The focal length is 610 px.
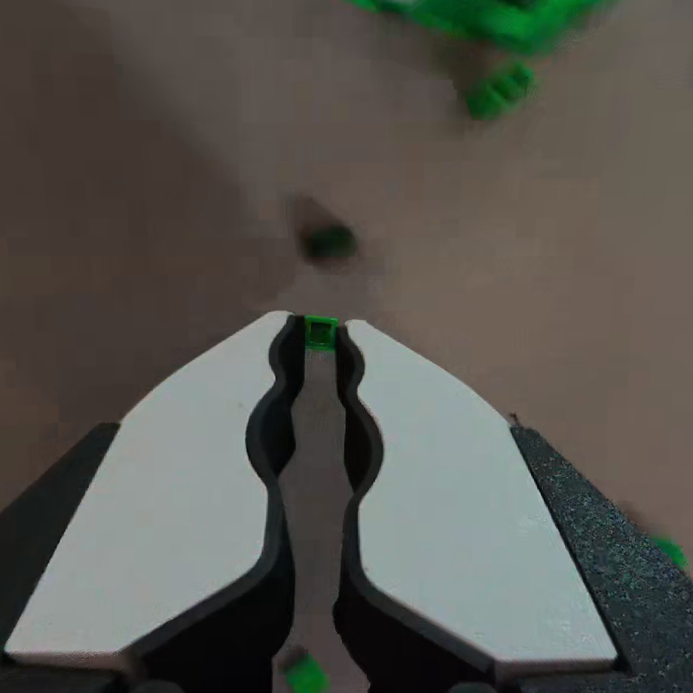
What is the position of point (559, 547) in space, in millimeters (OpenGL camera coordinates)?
(26, -25, -76)

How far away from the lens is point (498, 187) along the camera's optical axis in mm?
187

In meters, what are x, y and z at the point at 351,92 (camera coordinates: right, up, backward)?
(0.001, 0.069, -0.171)

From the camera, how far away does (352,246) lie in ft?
0.54

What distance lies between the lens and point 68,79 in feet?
0.46

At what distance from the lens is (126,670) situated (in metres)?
0.06

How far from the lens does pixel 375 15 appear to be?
0.18m

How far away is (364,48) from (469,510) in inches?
5.54

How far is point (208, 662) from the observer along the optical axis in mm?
66

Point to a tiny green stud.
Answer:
(319, 333)

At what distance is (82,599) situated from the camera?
0.07 meters

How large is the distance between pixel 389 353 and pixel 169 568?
0.06 meters

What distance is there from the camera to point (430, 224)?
0.578 ft
